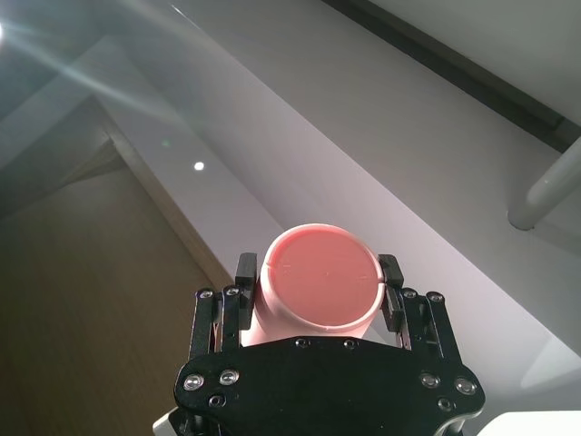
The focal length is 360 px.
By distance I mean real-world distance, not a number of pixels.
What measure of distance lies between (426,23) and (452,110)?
22.8 centimetres

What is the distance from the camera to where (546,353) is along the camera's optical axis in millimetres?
554

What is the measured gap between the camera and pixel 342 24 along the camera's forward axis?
96.6cm

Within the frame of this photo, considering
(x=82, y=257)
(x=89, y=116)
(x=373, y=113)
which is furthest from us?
(x=89, y=116)

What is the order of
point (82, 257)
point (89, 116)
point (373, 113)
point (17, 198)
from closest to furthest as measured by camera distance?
point (373, 113) → point (82, 257) → point (17, 198) → point (89, 116)

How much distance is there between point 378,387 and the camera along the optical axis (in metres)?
0.104

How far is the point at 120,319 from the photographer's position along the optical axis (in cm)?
118.9

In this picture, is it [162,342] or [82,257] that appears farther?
[82,257]

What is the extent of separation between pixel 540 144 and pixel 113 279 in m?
1.317

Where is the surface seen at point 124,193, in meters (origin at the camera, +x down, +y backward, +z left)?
(-0.116, -1.426, 0.672)

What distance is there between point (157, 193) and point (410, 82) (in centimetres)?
98.3

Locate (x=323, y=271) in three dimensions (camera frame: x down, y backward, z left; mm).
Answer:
(21, -156, -13)

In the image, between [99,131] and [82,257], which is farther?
[99,131]

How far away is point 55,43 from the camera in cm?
157.3

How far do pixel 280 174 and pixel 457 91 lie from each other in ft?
1.625

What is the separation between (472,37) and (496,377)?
70.4cm

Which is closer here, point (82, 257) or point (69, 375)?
point (69, 375)

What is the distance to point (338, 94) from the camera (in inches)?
31.76

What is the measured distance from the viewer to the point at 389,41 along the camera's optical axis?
93.1 centimetres

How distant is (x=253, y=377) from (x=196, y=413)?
1.8 centimetres

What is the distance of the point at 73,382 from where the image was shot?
109.9 centimetres

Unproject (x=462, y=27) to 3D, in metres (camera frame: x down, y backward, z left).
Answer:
(-0.420, -0.766, -0.368)

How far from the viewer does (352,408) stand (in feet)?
0.320
